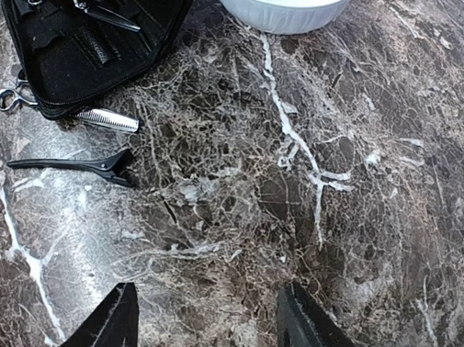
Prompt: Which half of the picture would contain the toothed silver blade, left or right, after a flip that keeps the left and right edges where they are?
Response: Left

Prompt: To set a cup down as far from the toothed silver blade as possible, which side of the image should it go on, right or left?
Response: Right

